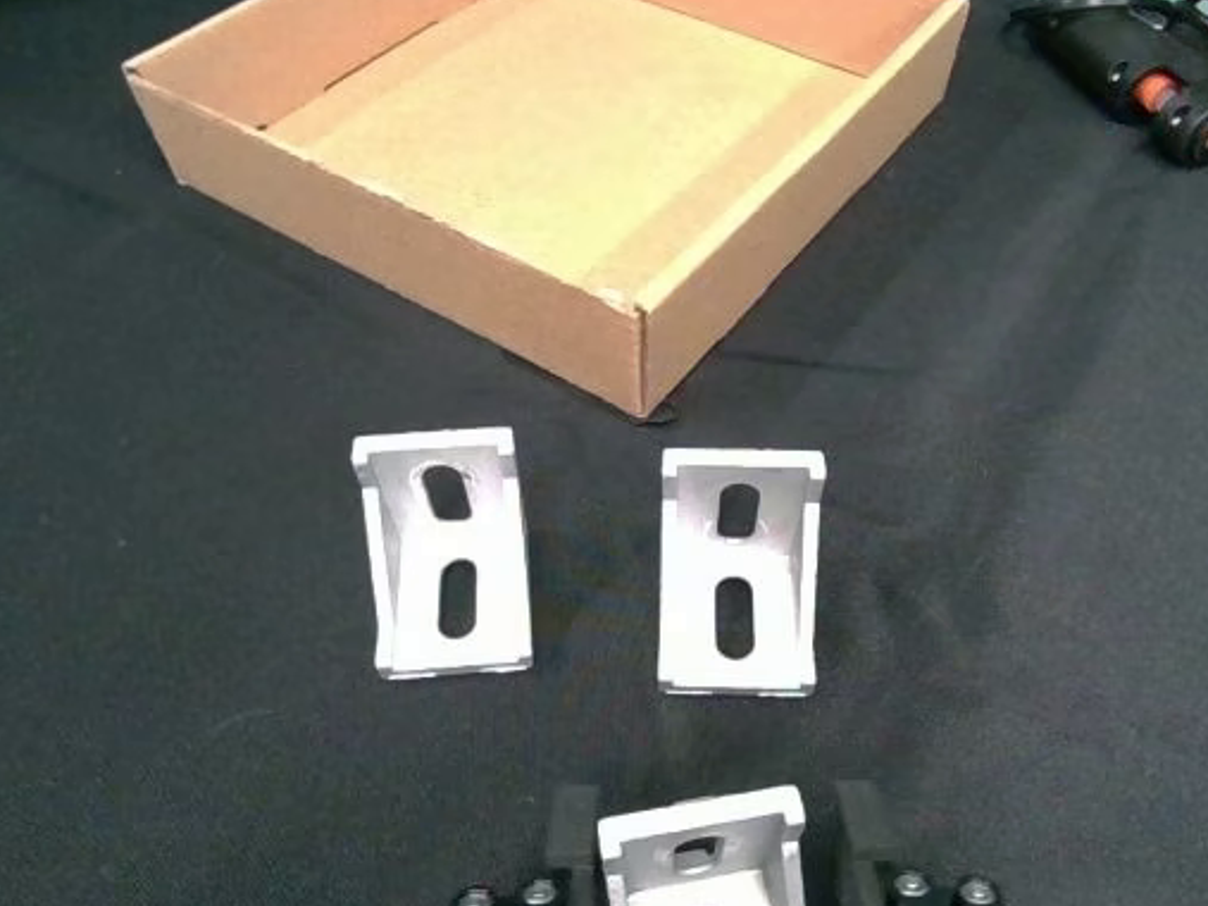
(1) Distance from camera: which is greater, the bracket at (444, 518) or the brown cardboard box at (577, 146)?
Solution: The brown cardboard box lies farther out.
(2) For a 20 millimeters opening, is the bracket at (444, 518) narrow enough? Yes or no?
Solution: No
